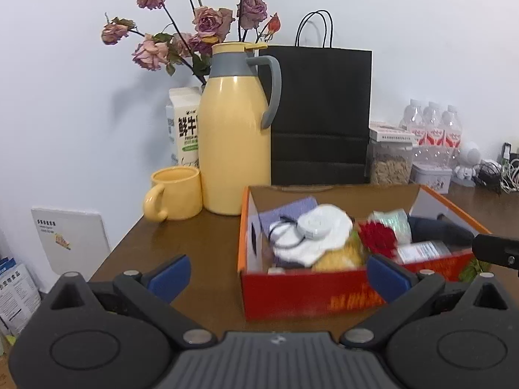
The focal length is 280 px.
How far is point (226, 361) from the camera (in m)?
0.050
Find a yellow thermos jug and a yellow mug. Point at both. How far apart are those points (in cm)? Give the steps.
Yellow thermos jug: pixel (236, 117), depth ≈ 45.0 cm
Yellow mug: pixel (174, 196), depth ≈ 46.6 cm
Offset in the image plane ≈ 17.6 cm
Depth offset = 46.6 - 45.0 = 1.6 cm
Total distance = √(offset in the image plane² + depth offset²) = √(17.6² + 1.6²) = 17.7 cm
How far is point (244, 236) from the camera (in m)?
0.300
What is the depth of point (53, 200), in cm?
79.5
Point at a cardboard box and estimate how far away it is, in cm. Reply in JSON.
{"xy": [292, 293], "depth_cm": 25.3}
